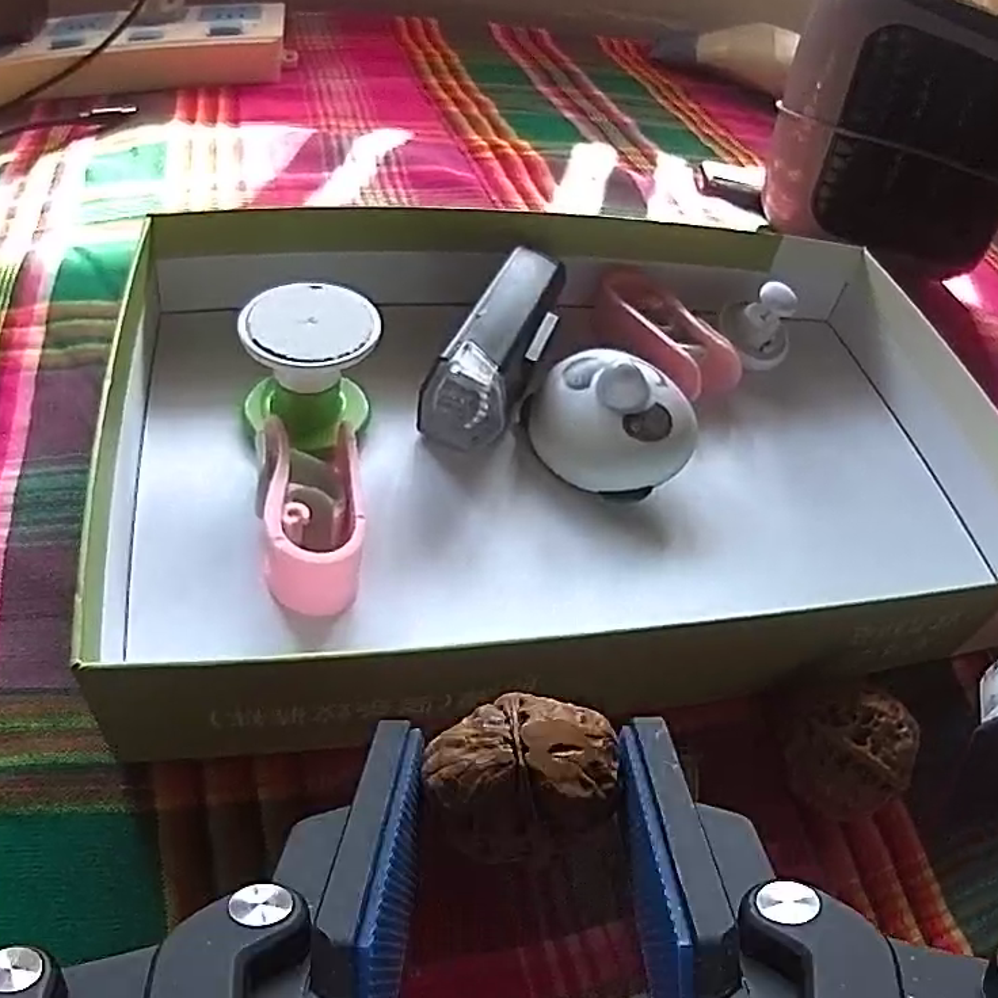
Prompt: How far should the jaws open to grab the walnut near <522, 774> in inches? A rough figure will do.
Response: 1 in

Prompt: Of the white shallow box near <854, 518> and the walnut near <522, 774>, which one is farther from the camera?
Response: the white shallow box

